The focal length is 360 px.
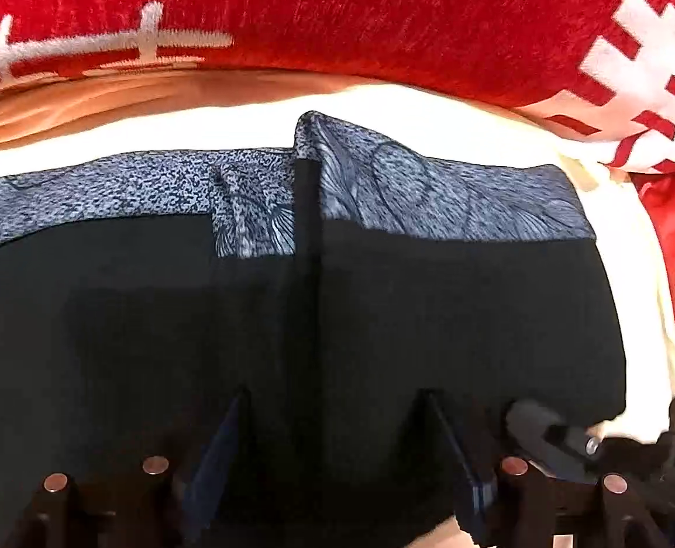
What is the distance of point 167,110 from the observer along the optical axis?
0.173m

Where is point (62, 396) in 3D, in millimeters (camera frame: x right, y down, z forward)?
(-125, 54, 122)

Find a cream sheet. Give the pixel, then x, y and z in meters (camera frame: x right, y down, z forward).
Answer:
(448, 112), at (0.080, -0.117, 0.233)

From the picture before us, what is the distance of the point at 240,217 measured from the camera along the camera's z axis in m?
0.169

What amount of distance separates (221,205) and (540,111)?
0.836 feet

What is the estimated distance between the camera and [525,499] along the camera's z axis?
61 mm

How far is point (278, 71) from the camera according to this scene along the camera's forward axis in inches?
7.75

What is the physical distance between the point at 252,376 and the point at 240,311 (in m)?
0.029

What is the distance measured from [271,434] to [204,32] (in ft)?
0.613

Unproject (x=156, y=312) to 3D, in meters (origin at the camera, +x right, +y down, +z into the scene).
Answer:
(-0.080, 0.016, 0.145)

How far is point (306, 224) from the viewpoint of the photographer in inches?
6.59

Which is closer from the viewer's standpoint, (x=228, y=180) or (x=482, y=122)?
(x=228, y=180)

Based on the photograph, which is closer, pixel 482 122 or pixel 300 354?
pixel 300 354

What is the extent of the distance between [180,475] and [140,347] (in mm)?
83

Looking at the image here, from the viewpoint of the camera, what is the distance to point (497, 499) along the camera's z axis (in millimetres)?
69

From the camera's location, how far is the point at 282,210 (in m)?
0.173

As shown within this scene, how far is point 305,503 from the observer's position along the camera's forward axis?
0.121 m
